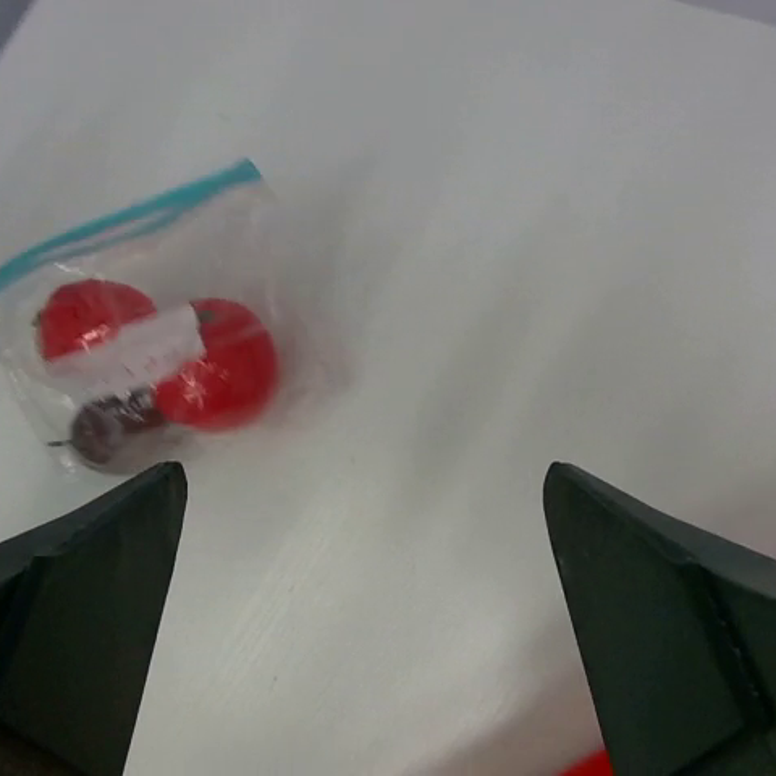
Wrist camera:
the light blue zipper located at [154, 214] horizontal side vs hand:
left
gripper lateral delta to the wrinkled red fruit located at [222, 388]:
3.2 inches to the left
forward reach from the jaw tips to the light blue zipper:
12.9 inches
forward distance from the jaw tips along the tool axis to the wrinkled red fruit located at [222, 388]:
6.1 inches
